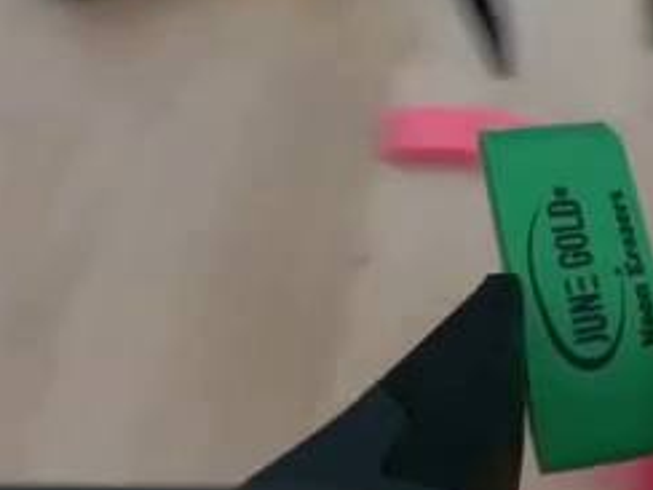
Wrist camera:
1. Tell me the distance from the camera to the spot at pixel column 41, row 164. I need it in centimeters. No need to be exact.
About 29 centimeters from the camera.
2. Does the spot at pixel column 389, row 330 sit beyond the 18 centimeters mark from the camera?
Yes
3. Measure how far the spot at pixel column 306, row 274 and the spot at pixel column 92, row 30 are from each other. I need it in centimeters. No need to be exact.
~13 centimeters
